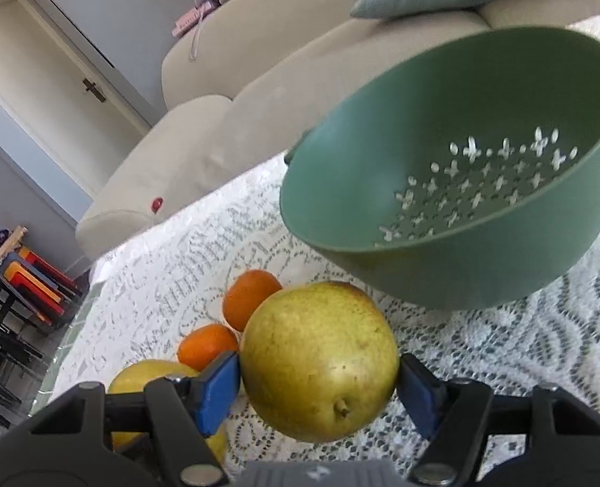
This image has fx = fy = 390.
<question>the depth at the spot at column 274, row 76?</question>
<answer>88.0 centimetres</answer>
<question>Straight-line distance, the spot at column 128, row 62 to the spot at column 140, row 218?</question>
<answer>103.2 centimetres</answer>
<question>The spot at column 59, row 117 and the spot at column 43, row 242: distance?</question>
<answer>88.1 centimetres</answer>
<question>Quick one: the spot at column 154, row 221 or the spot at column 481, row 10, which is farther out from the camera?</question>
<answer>The spot at column 154, row 221</answer>
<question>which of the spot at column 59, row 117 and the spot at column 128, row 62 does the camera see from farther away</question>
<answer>The spot at column 59, row 117</answer>
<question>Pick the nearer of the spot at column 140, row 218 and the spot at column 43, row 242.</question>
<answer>The spot at column 140, row 218</answer>
